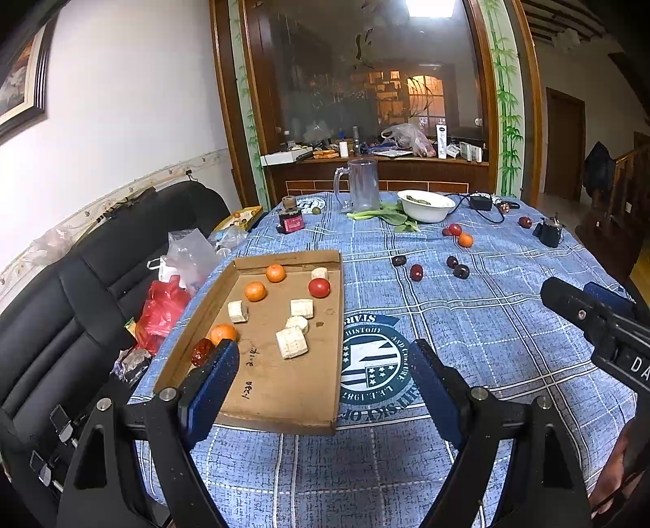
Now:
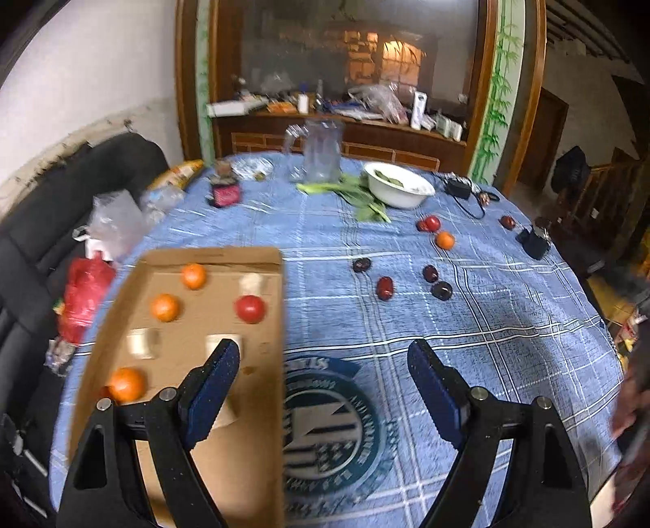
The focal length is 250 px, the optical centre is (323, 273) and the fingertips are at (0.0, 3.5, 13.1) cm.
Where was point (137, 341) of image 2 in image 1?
[235, 307]
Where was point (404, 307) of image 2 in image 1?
[432, 284]
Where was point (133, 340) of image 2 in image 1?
[232, 307]
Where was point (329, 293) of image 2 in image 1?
[375, 279]
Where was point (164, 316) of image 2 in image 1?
[254, 296]
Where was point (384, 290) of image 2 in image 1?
[416, 273]
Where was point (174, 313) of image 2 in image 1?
[261, 294]
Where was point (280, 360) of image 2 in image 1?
[341, 318]
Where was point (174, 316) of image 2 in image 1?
[261, 296]
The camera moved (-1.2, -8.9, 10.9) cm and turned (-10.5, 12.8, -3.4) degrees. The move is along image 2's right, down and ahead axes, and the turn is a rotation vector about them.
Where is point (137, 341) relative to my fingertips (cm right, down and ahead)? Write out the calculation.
Same point in image 1: (235, 307)
Lens distortion: too large to triangulate
Depth ≈ 19.2 cm
Right of the camera ≈ -18.7 cm
Down from the camera ≈ 6.8 cm
Offset = (right, down, depth) − fingertips = (-18.7, 6.8, 19.2) − (0.0, 3.5, 13.1) = (-18.7, 3.3, 6.1) cm
Between the fingers? no
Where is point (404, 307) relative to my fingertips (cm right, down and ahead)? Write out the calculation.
Same point in image 1: (432, 284)
Lens distortion: small
With the camera's turn undone = (432, 284) rotated by (10.5, -12.8, 3.4) degrees = (371, 243)
Shift in y = 243 − 307 = -64 px
Pixels from centre = 243 − 273 = -30 px
Depth = (focal length × move down − pixels from centre × move ahead) ÷ shift = (250 × (-8.9) − (-30) × 10.9) ÷ (-64) = (-2225 − (-327)) ÷ (-64) = -1898 ÷ (-64) = 29.7 cm
Right of the camera ≈ 10.0 cm
Down from the camera ≈ 4.1 cm
Offset = (right, down, depth) − fingertips = (10.0, 4.1, 29.7) − (0.0, 3.5, 13.1) = (10.0, 0.6, 16.6) cm
Between the fingers? no
